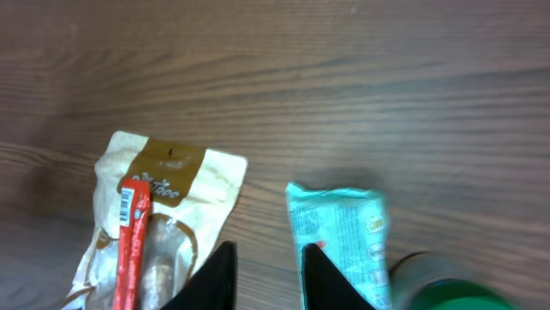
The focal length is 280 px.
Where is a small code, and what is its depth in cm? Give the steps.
Position in the image: (126, 193)
Edges: (124, 226), (127, 188)
Size in the image = √((127 - 124)² + (226 - 188)²) = 38 px
Physical size ≈ 3.3 cm
Depth = focal length × physical size / size in the image = 280 × 3.3 / 38 = 24.3 cm
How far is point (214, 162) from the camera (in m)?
0.266
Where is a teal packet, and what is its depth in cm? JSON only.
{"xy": [339, 219], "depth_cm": 20.9}
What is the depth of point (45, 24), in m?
0.343
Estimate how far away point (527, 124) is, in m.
0.209
